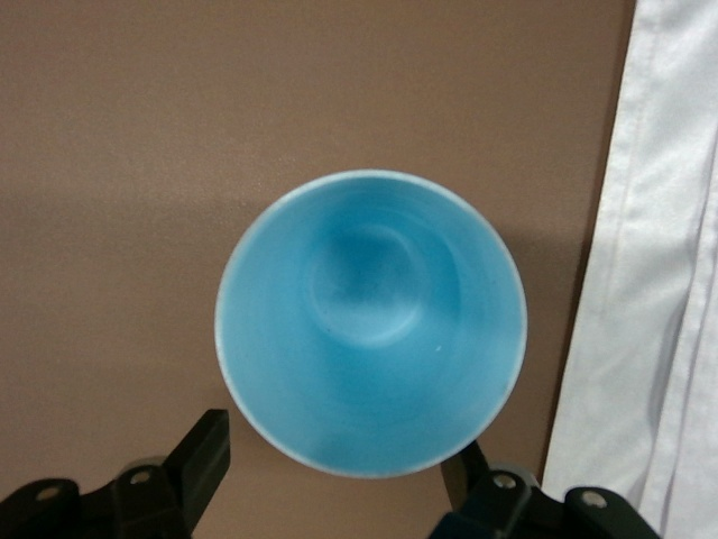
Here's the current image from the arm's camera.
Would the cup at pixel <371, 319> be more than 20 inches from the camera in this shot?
Nope
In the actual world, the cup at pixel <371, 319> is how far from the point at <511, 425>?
~3.1 inches
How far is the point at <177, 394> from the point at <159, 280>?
~2.0 inches
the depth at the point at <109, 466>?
~7.7 inches
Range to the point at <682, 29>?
~6.9 inches
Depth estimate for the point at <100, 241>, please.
~7.3 inches
